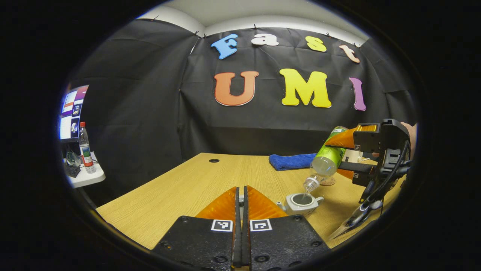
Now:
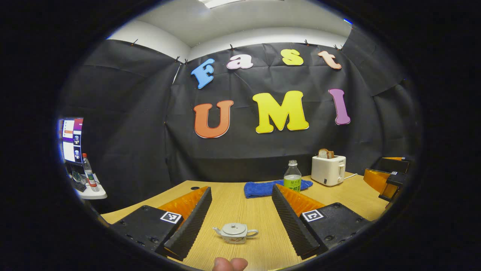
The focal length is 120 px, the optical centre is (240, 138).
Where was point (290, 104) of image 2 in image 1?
[315, 82]
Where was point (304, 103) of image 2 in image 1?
[327, 84]
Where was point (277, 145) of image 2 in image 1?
[302, 119]
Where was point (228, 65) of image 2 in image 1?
[253, 41]
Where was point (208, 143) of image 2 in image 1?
[229, 111]
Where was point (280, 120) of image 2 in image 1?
[306, 95]
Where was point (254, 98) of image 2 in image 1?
[280, 71]
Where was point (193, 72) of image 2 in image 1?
[213, 44]
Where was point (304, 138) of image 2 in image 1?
[326, 116]
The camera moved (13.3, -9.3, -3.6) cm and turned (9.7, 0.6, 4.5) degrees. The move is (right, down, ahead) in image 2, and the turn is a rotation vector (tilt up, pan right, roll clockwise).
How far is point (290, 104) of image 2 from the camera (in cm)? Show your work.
Same point in image 1: (315, 82)
Lens distortion: too large to triangulate
Depth ≈ 69.9 cm
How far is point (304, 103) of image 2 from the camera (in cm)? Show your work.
Same point in image 1: (327, 84)
Lens distortion: too large to triangulate
Depth ≈ 67.6 cm
